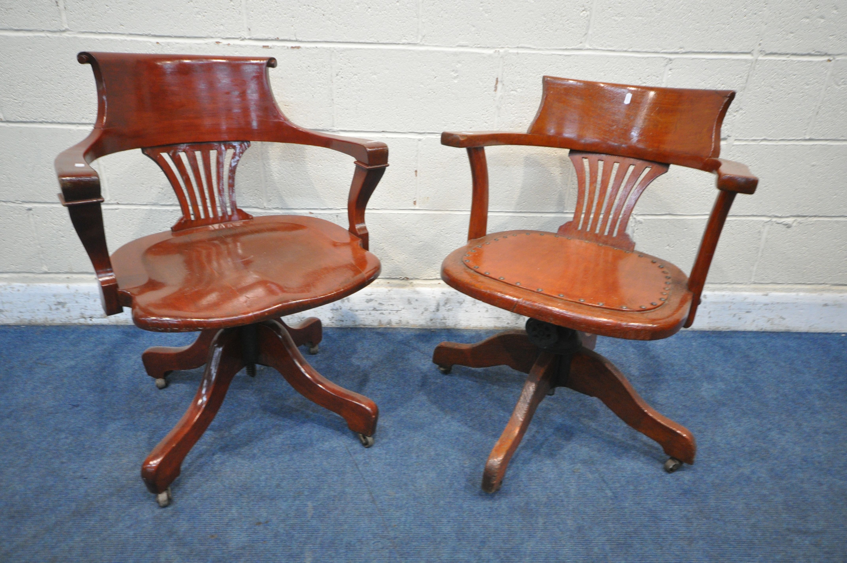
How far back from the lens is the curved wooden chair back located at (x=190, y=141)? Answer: approximately 1.162 m
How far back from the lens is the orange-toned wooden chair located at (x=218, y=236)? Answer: approximately 1.150 m
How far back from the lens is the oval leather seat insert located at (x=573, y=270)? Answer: approximately 1.052 m
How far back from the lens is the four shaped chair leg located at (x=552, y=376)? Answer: approximately 1.205 m
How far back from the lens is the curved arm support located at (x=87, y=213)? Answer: approximately 0.866 m
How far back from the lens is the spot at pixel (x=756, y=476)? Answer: approximately 1.103 m
